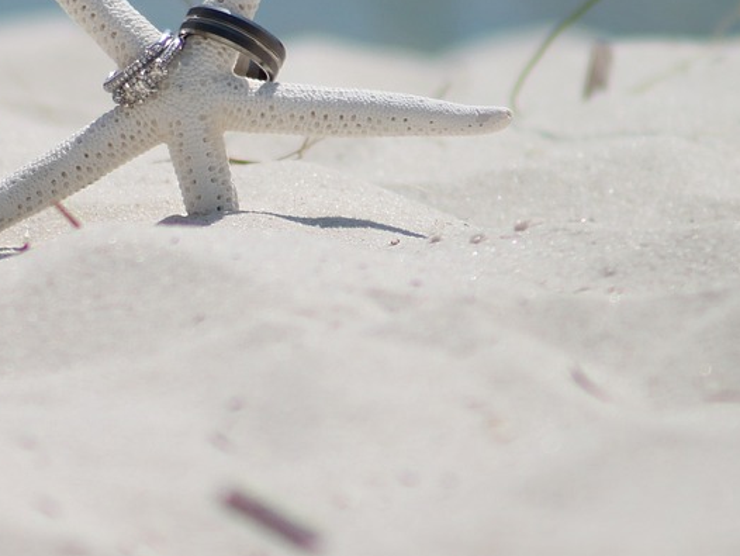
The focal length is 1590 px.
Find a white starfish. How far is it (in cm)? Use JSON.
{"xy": [190, 69], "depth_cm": 32.2}
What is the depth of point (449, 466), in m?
0.22
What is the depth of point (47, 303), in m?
0.26
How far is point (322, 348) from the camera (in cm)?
24.1
